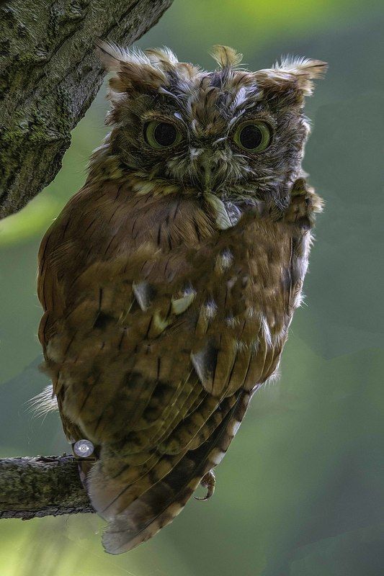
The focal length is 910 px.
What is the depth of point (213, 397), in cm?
35.3
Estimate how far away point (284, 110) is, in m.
0.384
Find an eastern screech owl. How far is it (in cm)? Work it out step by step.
Location: (175, 274)
Edge pixels: (114, 551), (225, 47)
Size in pixels = √((225 - 114)² + (551 - 47)²) = 516 px
Real size ≈ 20.5 cm
Depth = focal length · real size / size in pixels = 910 · 20.5 / 516 = 36.2 cm
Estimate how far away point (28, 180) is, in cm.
35.6
